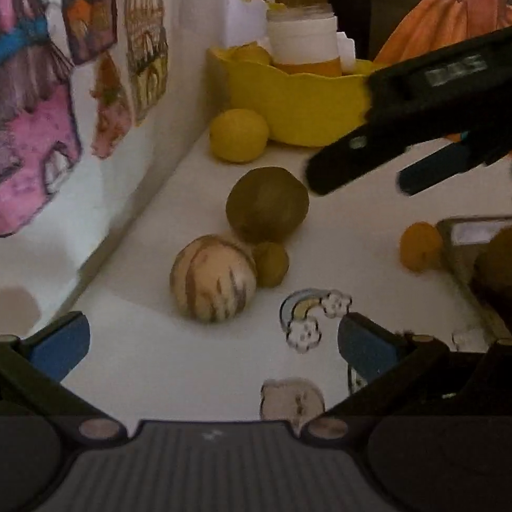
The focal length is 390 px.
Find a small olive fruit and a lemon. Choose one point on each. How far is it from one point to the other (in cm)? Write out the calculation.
Small olive fruit: pixel (271, 264), depth ~ 24.3 cm
Lemon: pixel (239, 134), depth ~ 38.5 cm
Gap in the image plane ~ 11.4 cm
Depth gap = 38.5 - 24.3 = 14.2 cm
Distance = sqrt(gap in the image plane**2 + depth gap**2) = sqrt(11.4**2 + 14.2**2) = 18.2 cm
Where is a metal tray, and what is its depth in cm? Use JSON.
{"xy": [468, 271], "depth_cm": 24.7}
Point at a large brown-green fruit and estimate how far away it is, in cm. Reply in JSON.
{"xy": [267, 204], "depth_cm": 26.9}
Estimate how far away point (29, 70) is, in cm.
14.9
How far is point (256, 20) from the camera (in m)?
0.48
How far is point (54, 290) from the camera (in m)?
0.19
